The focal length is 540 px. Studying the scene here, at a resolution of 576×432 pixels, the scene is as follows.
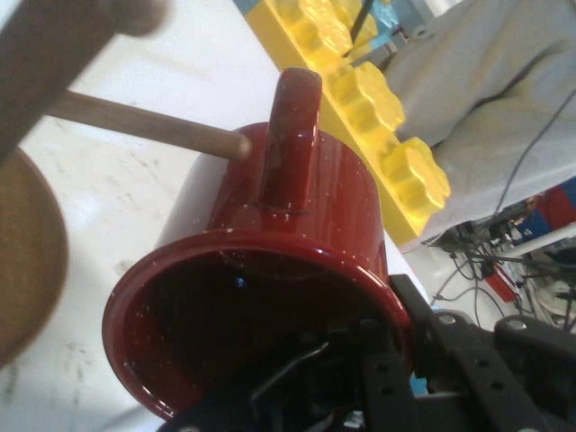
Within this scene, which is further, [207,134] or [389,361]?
[207,134]

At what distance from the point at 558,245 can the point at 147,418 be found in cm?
311.0

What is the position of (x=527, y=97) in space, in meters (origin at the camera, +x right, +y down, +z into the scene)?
(0.397, -0.196, 0.914)

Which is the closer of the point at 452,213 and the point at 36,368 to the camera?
the point at 36,368

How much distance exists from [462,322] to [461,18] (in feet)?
3.038

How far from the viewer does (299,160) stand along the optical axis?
0.464 feet

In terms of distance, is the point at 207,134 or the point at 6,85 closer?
the point at 6,85

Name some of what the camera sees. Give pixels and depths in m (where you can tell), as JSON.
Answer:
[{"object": "tree peg", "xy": [148, 122], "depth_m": 0.180}, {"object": "red mug", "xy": [270, 261]}]

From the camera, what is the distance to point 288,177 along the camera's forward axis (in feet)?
0.466

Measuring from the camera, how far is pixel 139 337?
0.176 meters

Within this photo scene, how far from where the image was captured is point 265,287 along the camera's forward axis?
21.3 centimetres

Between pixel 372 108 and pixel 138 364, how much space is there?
0.747m

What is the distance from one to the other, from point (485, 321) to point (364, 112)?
1670 mm

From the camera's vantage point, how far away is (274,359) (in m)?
0.130

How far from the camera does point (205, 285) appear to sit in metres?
0.206

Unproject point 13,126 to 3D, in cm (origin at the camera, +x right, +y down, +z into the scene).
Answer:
(-8.3, -2.7, 16.6)

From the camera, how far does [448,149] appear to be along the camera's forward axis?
3.384 ft

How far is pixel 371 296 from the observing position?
5.57 inches
